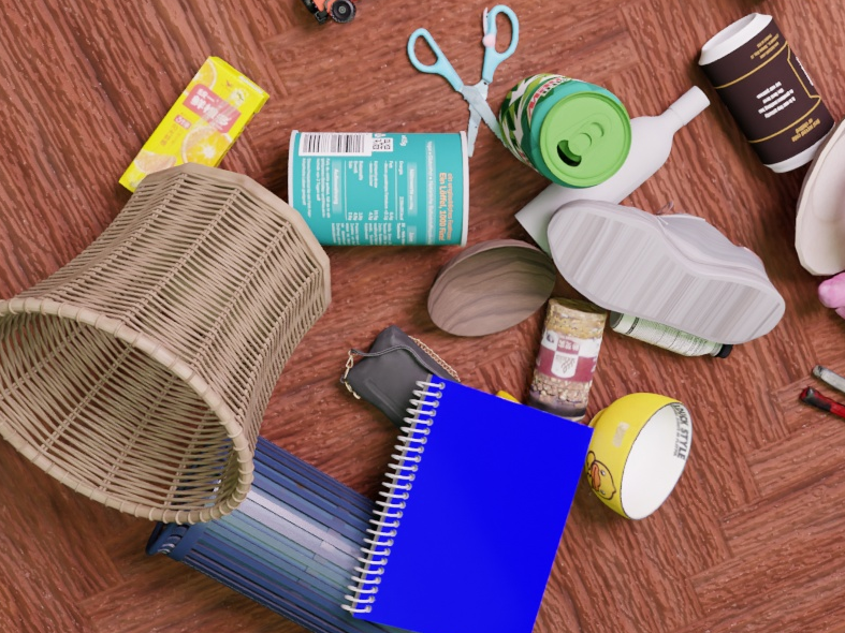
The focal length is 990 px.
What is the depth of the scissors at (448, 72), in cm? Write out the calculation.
Edge pixels: (500, 5), (501, 141)
Actual span parallel to the image plane ≈ 12.1 cm
Apparent span = √((501 − 500)² + (141 − 5)²) = 136 px
Distance from the camera = focal length × actual span ÷ apparent span = 990 × 12.1 ÷ 136 = 88.1 cm
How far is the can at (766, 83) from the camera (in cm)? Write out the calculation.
Edge pixels: (726, 26), (810, 161)
Actual span parallel to the image plane ≈ 14.0 cm
Apparent span = √((810 − 726)² + (161 − 26)²) = 159 px
Distance from the camera = focal length × actual span ÷ apparent span = 990 × 14.0 ÷ 159 = 87.2 cm
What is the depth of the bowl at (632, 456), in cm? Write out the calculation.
Edge pixels: (637, 392), (637, 520)
Actual span parallel to the image plane ≈ 12.0 cm
Apparent span = 520 − 392 = 128 px
Distance from the camera = focal length × actual span ÷ apparent span = 990 × 12.0 ÷ 128 = 92.8 cm
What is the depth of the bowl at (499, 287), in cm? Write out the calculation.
Edge pixels: (430, 287), (554, 287)
Actual span parallel to the image plane ≈ 11.1 cm
Apparent span = 554 − 430 = 124 px
Distance from the camera = focal length × actual span ÷ apparent span = 990 × 11.1 ÷ 124 = 88.6 cm
